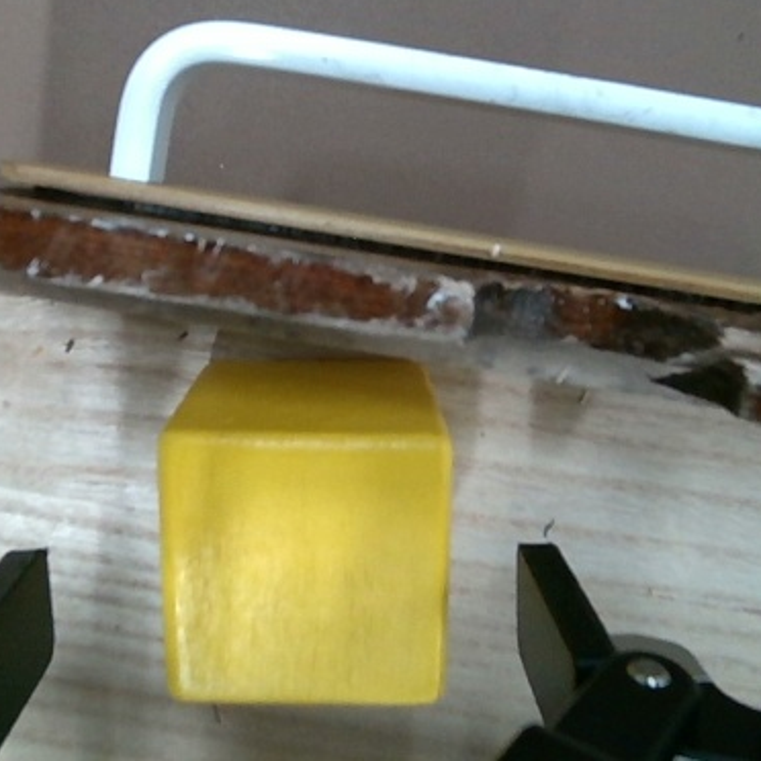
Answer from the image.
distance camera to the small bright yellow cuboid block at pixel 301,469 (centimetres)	13
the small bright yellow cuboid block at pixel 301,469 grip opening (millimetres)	47
